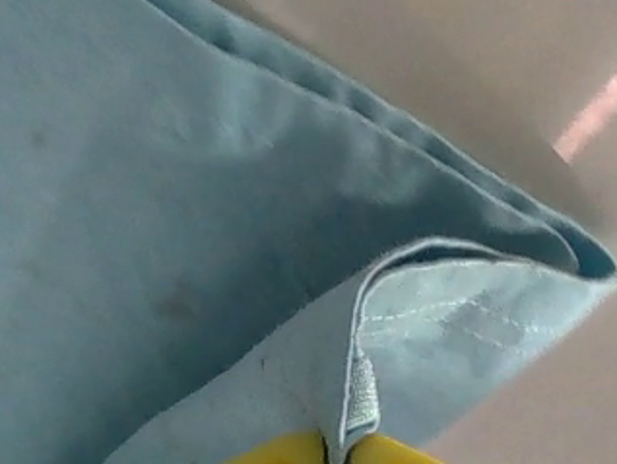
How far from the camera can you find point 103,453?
0.206 meters

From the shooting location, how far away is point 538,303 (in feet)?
0.496

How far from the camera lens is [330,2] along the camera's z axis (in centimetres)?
12.2

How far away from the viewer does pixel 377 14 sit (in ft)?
0.401

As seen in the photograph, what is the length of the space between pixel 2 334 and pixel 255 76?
0.306ft

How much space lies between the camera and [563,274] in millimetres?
147

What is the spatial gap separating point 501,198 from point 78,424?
4.88 inches

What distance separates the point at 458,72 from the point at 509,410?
92 millimetres

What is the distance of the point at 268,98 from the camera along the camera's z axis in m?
0.134

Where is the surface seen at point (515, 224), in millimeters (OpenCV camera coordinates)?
(40, -2, 146)

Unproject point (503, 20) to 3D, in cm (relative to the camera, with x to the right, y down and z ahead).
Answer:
(3.2, -3.4, 12.1)

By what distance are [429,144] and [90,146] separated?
0.063 meters

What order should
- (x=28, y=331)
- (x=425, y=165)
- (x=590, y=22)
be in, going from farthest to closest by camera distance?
(x=28, y=331) > (x=425, y=165) > (x=590, y=22)

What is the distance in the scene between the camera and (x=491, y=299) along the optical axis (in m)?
0.150

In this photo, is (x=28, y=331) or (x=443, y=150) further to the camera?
(x=28, y=331)

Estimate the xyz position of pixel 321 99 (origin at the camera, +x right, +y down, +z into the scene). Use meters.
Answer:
(0.002, -0.023, 0.133)

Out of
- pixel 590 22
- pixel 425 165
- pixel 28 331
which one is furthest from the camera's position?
pixel 28 331

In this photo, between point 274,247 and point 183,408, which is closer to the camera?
point 274,247

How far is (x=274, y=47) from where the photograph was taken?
5.02 inches

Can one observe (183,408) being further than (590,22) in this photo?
Yes

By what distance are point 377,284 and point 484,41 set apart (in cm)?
4.6

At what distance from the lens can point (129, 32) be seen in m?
0.128

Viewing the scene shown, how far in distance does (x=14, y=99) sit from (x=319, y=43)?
57 millimetres
